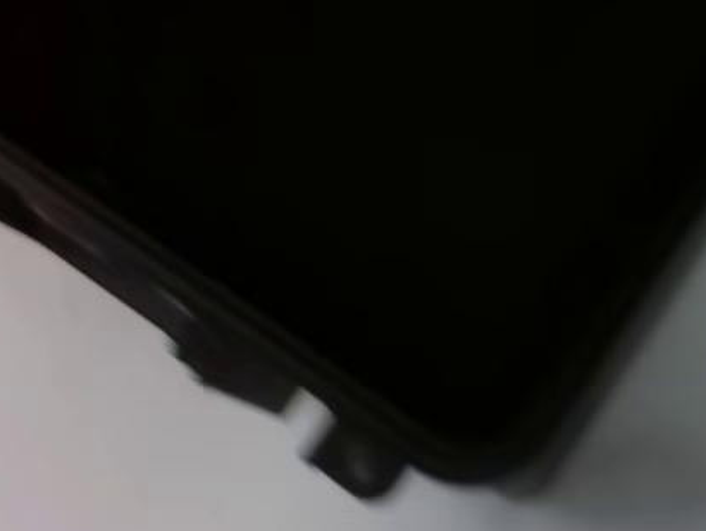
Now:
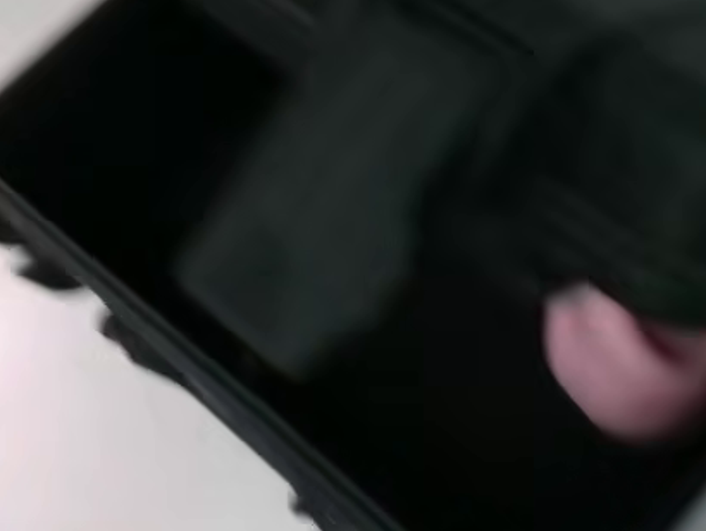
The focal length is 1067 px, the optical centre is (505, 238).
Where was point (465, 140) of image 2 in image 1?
moved
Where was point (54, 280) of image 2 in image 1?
out of view
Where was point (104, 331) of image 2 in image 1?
out of view
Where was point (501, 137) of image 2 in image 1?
moved
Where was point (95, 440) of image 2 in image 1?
out of view
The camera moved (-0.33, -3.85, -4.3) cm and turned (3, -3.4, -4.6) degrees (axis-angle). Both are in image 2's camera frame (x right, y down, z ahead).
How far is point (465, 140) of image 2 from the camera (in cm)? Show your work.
Match in image 1: it moved, so can't triangulate
Depth ≈ 12.8 cm
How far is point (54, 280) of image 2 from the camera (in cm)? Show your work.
Match in image 1: out of view, so can't triangulate
Depth ≈ 31.8 cm
